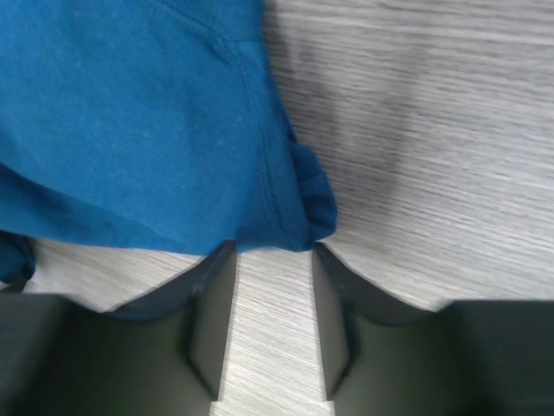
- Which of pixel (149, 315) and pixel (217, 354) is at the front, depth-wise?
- Should be pixel (149, 315).
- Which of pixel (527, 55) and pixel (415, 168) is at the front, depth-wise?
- Should be pixel (527, 55).
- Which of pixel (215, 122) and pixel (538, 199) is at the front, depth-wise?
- Should be pixel (538, 199).
